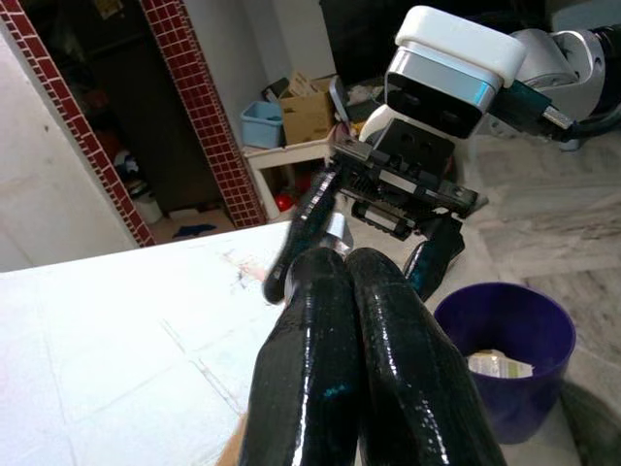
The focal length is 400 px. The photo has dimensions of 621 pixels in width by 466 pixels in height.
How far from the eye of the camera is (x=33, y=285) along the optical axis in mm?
638

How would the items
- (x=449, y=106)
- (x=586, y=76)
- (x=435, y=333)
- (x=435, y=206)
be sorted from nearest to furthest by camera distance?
(x=435, y=333)
(x=449, y=106)
(x=435, y=206)
(x=586, y=76)

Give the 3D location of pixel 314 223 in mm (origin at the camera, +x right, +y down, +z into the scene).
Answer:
(2, -5, 182)

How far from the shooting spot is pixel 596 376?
97.5cm

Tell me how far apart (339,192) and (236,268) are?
1.018ft

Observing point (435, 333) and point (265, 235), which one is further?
point (265, 235)

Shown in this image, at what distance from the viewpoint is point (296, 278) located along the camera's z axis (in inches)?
3.15

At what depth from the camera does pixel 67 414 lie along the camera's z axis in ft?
1.17

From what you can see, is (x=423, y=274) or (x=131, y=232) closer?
(x=423, y=274)

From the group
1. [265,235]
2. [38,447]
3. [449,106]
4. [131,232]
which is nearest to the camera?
[449,106]

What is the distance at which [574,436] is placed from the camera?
2.890 ft

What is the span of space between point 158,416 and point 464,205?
0.29 meters

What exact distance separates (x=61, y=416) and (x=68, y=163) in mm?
851

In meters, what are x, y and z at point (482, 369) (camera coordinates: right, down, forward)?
(0.412, 0.325, 0.940)

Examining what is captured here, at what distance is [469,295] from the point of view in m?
0.94

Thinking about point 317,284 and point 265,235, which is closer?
point 317,284

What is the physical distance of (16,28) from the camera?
935 millimetres

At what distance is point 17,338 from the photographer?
0.51 meters

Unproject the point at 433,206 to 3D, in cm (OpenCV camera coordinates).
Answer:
(5.9, -1.3, 19.0)

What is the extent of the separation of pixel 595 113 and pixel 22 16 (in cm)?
120.3

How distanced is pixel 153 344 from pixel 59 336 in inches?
6.38

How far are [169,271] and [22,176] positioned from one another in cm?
63.6

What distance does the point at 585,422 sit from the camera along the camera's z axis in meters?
0.90
